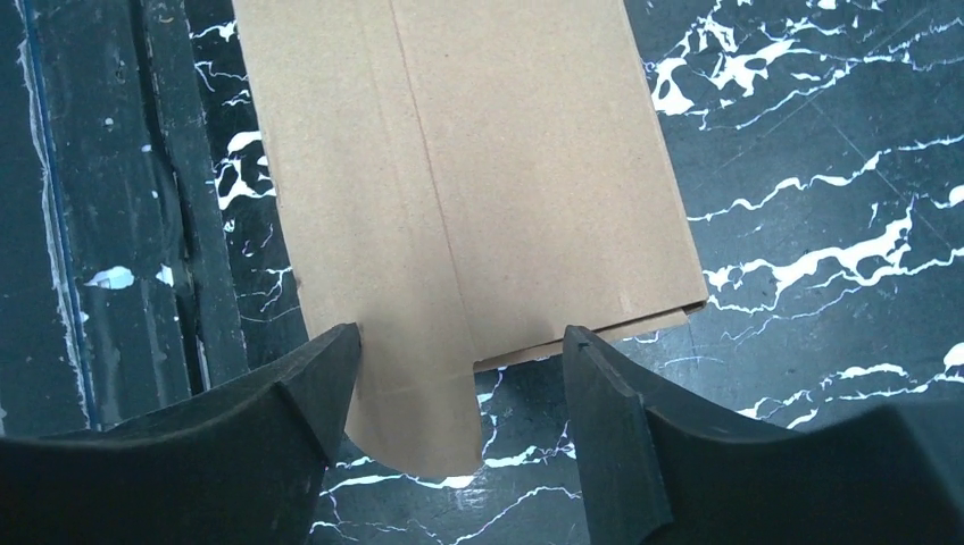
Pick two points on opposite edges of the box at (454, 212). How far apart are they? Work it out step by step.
Real size: about 13.9 cm
Opposite edges: (289, 252), (669, 161)
Size in the image = sqrt((669 - 289)^2 + (252 - 161)^2) = 391 px
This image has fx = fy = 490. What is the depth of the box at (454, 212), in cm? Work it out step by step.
Distance = focal length * real size / size in the image = 490 * 13.9 / 391 = 17.4 cm
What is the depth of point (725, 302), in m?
0.23
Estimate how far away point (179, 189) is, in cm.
27.6
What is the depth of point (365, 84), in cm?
16.6
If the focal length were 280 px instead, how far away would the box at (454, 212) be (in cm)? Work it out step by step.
Distance = focal length * real size / size in the image = 280 * 13.9 / 391 = 10.0 cm
